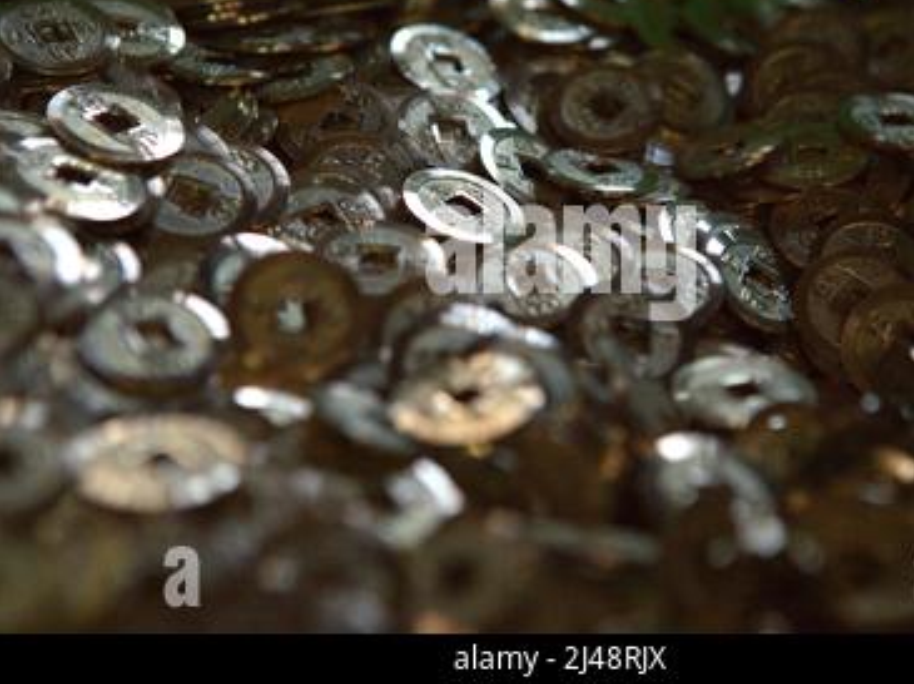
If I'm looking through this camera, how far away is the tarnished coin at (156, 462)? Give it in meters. ~0.309 meters
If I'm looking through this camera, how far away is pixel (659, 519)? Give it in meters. ~0.310 meters
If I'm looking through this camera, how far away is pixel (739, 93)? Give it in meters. ~0.443 meters
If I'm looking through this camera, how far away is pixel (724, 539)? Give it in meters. ~0.306 meters
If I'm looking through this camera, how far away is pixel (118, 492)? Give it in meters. ~0.303 meters
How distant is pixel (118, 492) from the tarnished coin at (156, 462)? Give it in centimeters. ~0.8 centimeters
